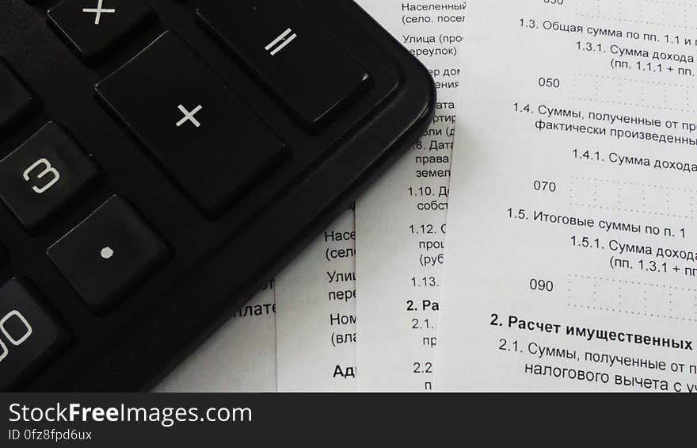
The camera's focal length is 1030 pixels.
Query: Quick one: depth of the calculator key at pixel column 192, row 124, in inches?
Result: It's roughly 6.3 inches from the lens.
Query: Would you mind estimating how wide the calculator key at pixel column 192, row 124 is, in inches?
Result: Just about 0.6 inches.
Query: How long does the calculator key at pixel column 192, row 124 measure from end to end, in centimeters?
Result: Best guess, 2.7 centimeters.
